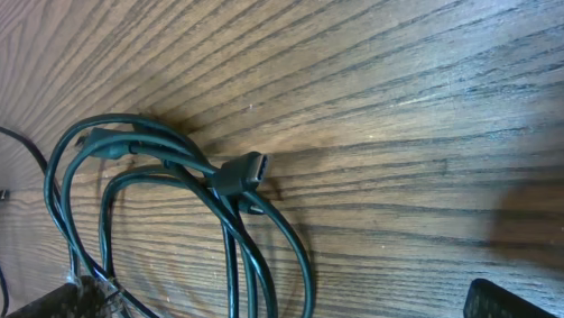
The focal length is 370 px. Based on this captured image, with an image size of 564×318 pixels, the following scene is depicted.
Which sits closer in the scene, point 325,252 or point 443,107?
point 443,107

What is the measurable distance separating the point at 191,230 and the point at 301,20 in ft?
0.396

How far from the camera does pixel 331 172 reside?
0.135 meters

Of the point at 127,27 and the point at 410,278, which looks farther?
the point at 127,27

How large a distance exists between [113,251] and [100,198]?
37 mm

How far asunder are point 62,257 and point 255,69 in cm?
26.7

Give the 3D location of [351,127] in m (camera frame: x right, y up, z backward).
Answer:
(0.024, 0.011, -0.127)

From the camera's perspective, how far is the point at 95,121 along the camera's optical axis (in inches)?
8.41

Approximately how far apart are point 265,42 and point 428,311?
0.377 ft

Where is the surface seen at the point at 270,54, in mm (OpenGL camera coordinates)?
(-4, 41, -142)

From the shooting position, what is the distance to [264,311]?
17.0cm

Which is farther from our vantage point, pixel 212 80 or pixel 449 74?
pixel 212 80

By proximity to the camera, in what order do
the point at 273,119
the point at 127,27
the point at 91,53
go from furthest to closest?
the point at 91,53 > the point at 127,27 > the point at 273,119

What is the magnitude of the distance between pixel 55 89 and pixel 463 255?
10.75 inches

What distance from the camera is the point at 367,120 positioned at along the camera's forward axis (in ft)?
0.405

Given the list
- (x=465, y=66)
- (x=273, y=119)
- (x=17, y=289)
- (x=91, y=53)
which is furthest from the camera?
(x=17, y=289)

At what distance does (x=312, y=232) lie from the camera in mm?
146

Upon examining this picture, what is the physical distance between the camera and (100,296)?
0.094 m

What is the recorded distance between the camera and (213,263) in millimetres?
187

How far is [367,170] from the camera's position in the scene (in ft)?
0.415

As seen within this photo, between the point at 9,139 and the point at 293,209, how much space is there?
0.313m

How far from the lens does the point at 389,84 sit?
0.116 metres

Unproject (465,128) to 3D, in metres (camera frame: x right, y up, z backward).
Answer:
(0.054, 0.009, -0.105)
